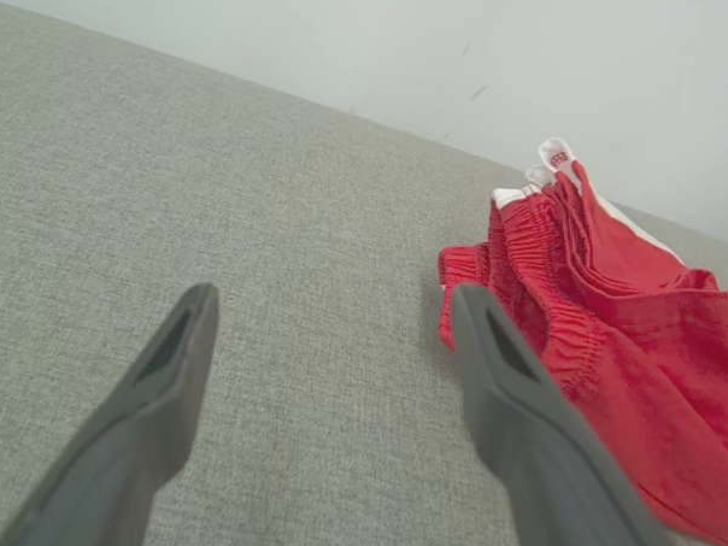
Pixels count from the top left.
**Question:** Which is further into the scene, the surface at (x=286, y=54) or the surface at (x=363, y=293)?
**Answer:** surface at (x=286, y=54)

**Question:** From this vantage point, how far off is the surface at (x=709, y=122) in cm? Leave out the unit.
**Answer:** 62.6

**Question:** At what distance from the camera does the surface at (x=502, y=532) appear in cm? Leave out the unit.
**Answer:** 20.3

**Question:** Of the surface at (x=239, y=417) and the surface at (x=301, y=259), which one is farther from the camera?
**Answer:** surface at (x=301, y=259)

**Question:** Give me the depth of the surface at (x=404, y=189). Measure in cm. Leave out the unit.
**Answer:** 34.3

**Question:** Straight-line distance, the surface at (x=404, y=189) to the surface at (x=286, y=54) in cm? Leave out the unit.
**Answer:** 28.6

**Question:** how far is the surface at (x=239, y=417) from the surface at (x=709, y=122) in real life
Measure in cm. Leave out the unit.
**Answer:** 62.8

**Question:** The surface at (x=301, y=259) is how far from the surface at (x=502, y=532) in cm? Leave out the unit.
**Answer:** 13.2

